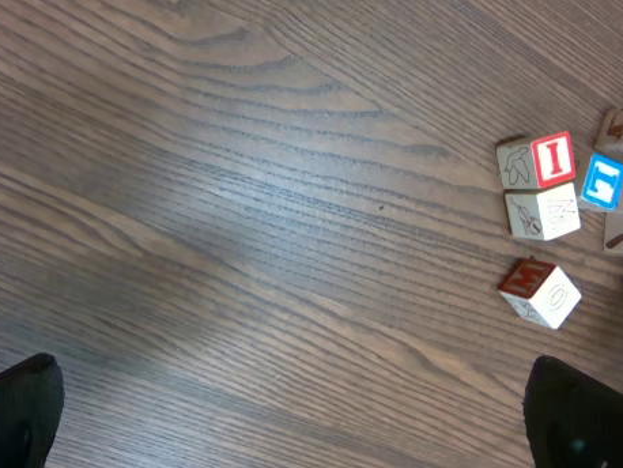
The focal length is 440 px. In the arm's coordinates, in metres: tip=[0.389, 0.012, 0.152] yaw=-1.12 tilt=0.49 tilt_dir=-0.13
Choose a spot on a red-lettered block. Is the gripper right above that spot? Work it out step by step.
Red-lettered block: at (537, 290)
Where the gripper would land: (205, 269)
Error right in the image ≈ 0.202 m
Error up in the image ≈ -0.014 m
Image right, in the arm's axes = (cos(yaw), sin(yaw)) = (cos(-1.12), sin(-1.12)) = (0.436, -0.900)
Image up, in the arm's axes = (-sin(yaw), cos(yaw)) = (0.900, 0.436)
Move = error right × image right + error up × image up = 0.202 × (0.436, -0.900) + (-0.014) × (0.900, 0.436) = (0.075, -0.188) m
Goal = tip + move = (0.389, 0.012) + (0.075, -0.188) = (0.464, -0.176) m
Length of the move = √(0.075² + (-0.188)²) = 0.202 m
Lined up (within 0.02 m)? 0.202 ≥ 0.02, so no
